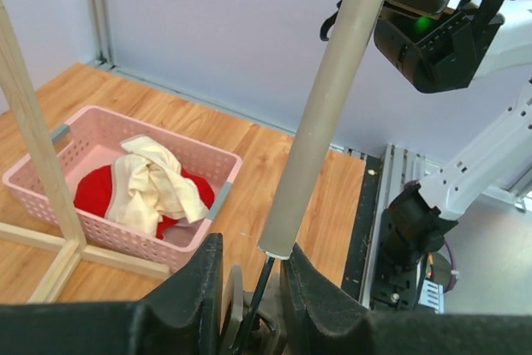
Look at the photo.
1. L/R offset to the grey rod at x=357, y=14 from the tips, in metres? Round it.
Just about 0.03 metres right.
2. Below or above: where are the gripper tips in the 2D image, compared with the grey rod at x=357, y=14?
The gripper tips appear below the grey rod at x=357, y=14 in the 2D image.
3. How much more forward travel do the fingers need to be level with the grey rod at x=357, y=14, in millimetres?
Close to 19 millimetres.
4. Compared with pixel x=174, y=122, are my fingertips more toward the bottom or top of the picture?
The fingertips are closer to the bottom edge than pixel x=174, y=122.
